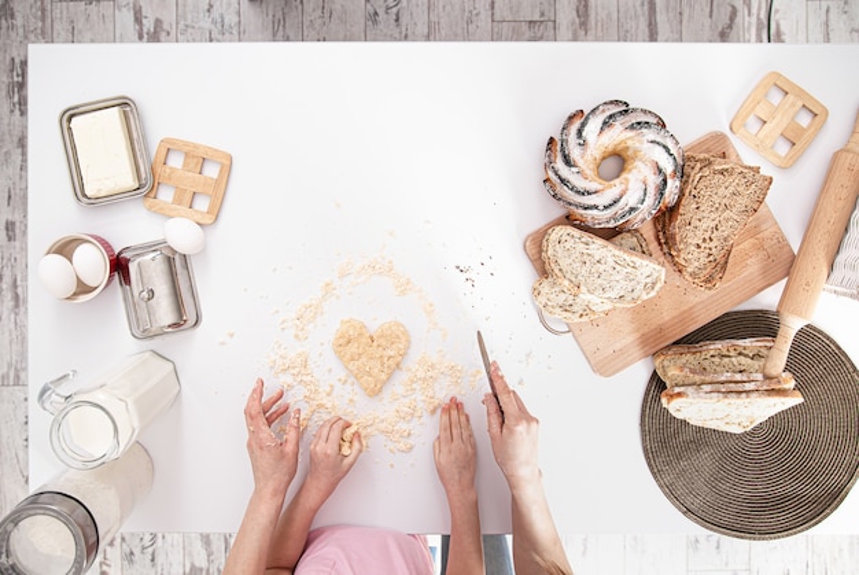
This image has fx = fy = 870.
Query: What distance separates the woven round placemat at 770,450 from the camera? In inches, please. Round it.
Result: 53in
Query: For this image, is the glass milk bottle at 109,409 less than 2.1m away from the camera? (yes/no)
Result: yes
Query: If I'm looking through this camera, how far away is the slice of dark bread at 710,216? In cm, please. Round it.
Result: 131cm
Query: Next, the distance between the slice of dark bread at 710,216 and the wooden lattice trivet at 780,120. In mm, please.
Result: 191mm
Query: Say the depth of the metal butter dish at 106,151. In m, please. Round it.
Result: 1.30m
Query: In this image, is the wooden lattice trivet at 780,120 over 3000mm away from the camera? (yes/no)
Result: no
